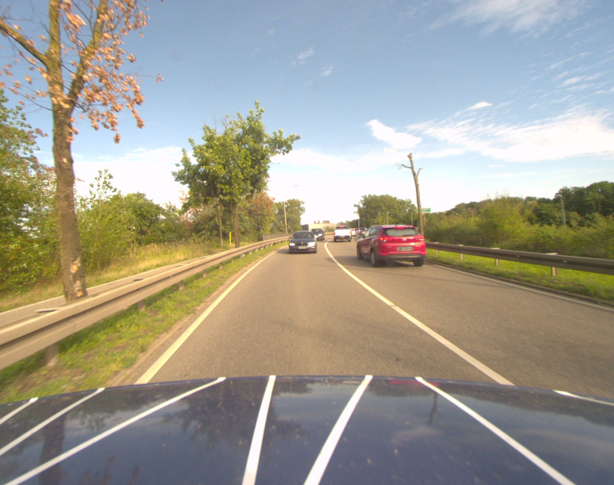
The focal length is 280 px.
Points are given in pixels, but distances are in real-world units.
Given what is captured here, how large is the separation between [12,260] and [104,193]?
7028mm

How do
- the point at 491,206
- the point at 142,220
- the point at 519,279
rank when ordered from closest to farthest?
the point at 519,279 → the point at 491,206 → the point at 142,220

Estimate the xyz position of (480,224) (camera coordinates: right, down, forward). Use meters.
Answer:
(9.17, -0.98, 16.66)

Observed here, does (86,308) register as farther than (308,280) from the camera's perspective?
No

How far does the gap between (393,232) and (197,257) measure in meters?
12.4

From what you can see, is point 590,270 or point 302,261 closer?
point 590,270

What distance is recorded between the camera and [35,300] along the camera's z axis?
271 inches

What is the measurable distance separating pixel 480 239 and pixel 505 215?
188 centimetres

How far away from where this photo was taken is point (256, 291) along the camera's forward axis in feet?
25.6

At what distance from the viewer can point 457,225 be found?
19.2 meters

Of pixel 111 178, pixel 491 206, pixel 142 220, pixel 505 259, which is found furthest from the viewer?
pixel 142 220

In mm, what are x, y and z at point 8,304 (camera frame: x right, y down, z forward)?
(-7999, 1659, 6743)

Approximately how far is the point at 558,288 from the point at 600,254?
17.1 ft

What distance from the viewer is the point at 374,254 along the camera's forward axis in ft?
37.7

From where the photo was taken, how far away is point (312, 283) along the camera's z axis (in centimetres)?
881

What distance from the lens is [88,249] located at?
12.0 m

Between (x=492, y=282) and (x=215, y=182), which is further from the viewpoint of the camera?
(x=215, y=182)

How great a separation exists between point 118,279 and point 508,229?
17.6 meters

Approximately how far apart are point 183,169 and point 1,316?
1016 centimetres

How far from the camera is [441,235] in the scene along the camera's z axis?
20.4 m

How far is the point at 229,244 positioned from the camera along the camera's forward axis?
83.7 feet

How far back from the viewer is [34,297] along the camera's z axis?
23.9 ft

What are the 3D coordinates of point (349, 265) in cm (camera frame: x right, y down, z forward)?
(173, 101, 1281)
